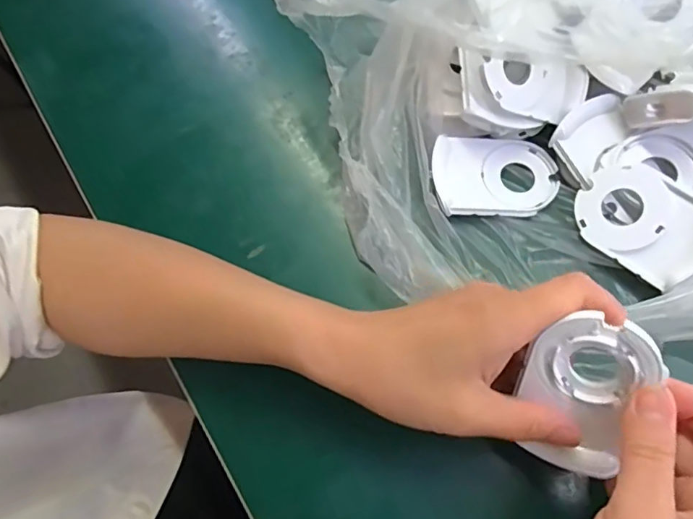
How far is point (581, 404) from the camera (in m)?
0.241
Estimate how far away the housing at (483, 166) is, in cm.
35.2
